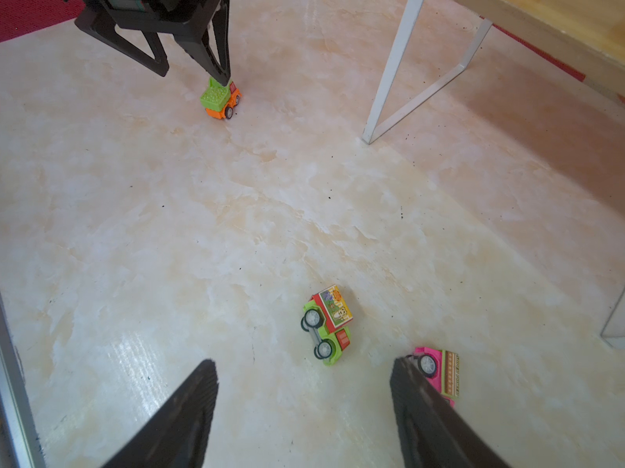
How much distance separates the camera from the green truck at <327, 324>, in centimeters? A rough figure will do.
21 cm

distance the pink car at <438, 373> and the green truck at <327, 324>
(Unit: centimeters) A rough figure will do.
9 cm

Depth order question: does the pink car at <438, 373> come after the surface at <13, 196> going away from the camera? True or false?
false

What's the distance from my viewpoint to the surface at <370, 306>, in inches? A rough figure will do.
10 in

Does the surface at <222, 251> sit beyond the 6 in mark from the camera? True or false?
true

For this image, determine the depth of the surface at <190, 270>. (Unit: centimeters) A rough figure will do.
24 cm

